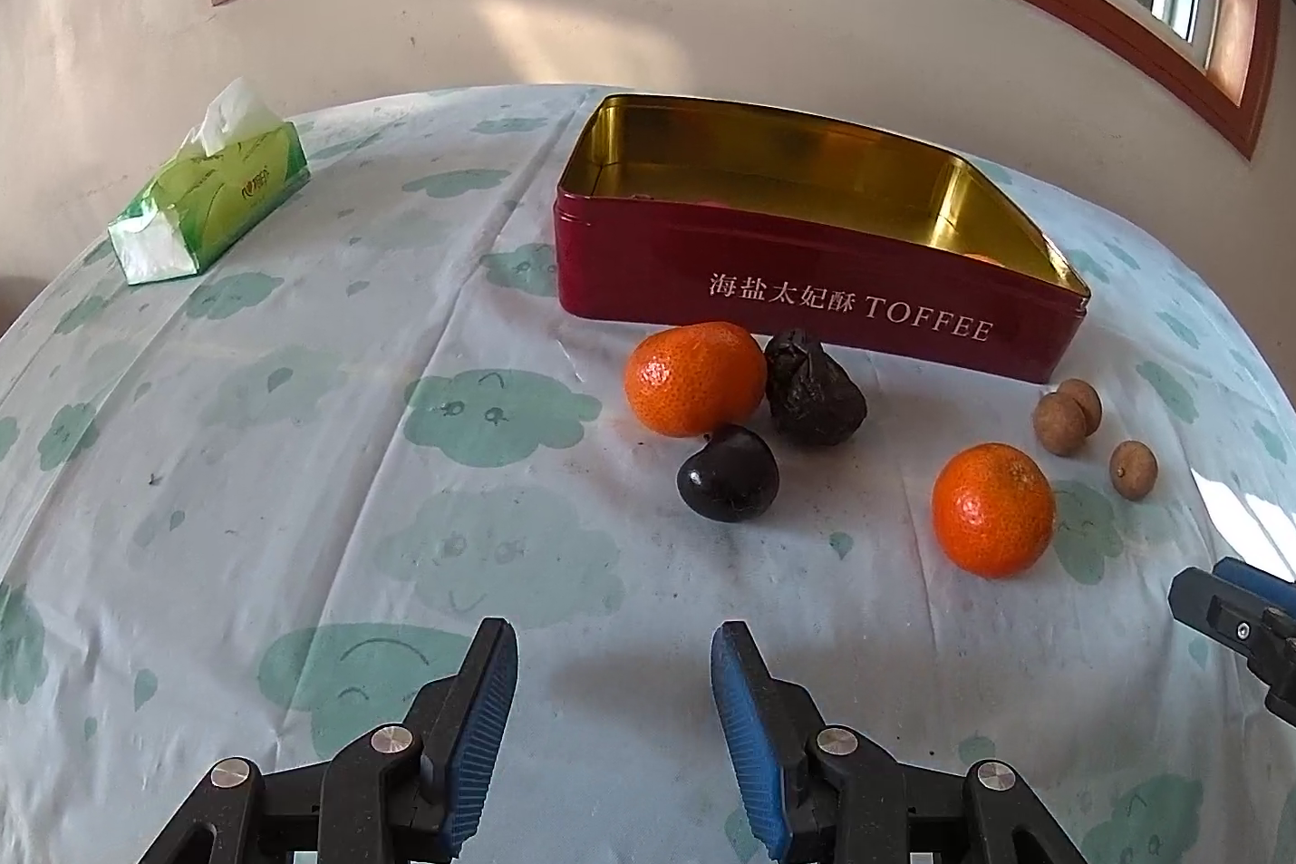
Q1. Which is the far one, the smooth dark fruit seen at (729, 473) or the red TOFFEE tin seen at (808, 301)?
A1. The red TOFFEE tin.

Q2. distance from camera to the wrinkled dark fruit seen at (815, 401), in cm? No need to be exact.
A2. 15 centimeters.

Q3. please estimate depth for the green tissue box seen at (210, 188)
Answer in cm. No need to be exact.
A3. 24 centimeters.

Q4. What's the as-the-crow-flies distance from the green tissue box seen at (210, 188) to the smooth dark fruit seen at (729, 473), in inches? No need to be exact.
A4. 14 inches.

